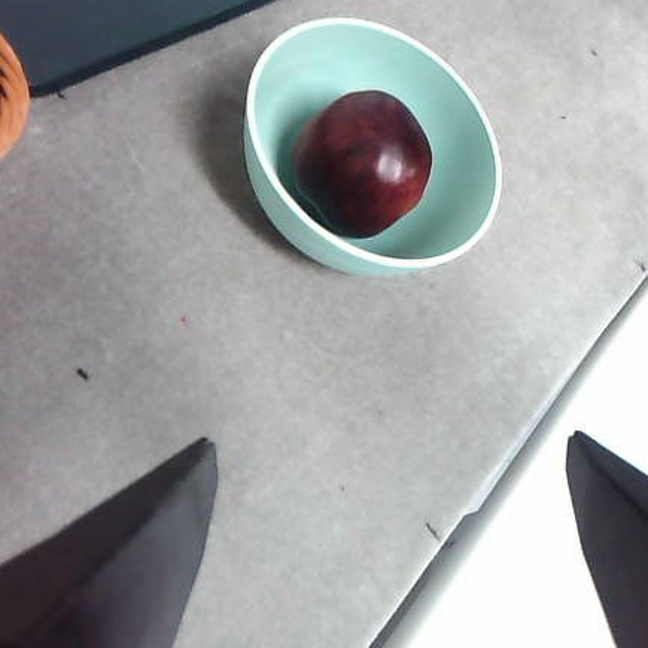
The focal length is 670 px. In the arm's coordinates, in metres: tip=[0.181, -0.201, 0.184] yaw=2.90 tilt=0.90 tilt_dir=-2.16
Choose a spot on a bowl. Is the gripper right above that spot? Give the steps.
Bowl: at (461, 231)
Going straight down, the gripper lands at: (226, 549)
Offset right in the image ≈ 0.081 m
Offset up in the image ≈ 0.133 m
Image right, in the arm's axes = (cos(yaw), sin(yaw)) = (cos(2.90), sin(2.90)) = (-0.971, 0.239)
Image up, in the arm's axes = (-sin(yaw), cos(yaw)) = (-0.239, -0.971)
Move = offset right × image right + offset up × image up = 0.081 × (-0.971, 0.239) + 0.133 × (-0.239, -0.971) = (-0.110, -0.110) m
Goal = tip + move = (0.181, -0.201) + (-0.110, -0.110) = (0.071, -0.311) m
Length of the move = √((-0.110)² + (-0.110)²) = 0.156 m
Lined up (within 0.02 m)? 0.156 ≥ 0.02, so no
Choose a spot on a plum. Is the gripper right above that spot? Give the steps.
Plum: at (364, 163)
Going straight down, the gripper lands at: (226, 549)
Offset right in the image ≈ 0.029 m
Offset up in the image ≈ 0.147 m
Image right, in the arm's axes = (cos(yaw), sin(yaw)) = (cos(2.90), sin(2.90)) = (-0.971, 0.239)
Image up, in the arm's axes = (-sin(yaw), cos(yaw)) = (-0.239, -0.971)
Move = offset right × image right + offset up × image up = 0.029 × (-0.971, 0.239) + 0.147 × (-0.239, -0.971) = (-0.063, -0.136) m
Goal = tip + move = (0.181, -0.201) + (-0.063, -0.136) = (0.118, -0.337) m
Length of the move = √((-0.063)² + (-0.136)²) = 0.150 m
Lined up (within 0.02 m)? 0.150 ≥ 0.02, so no
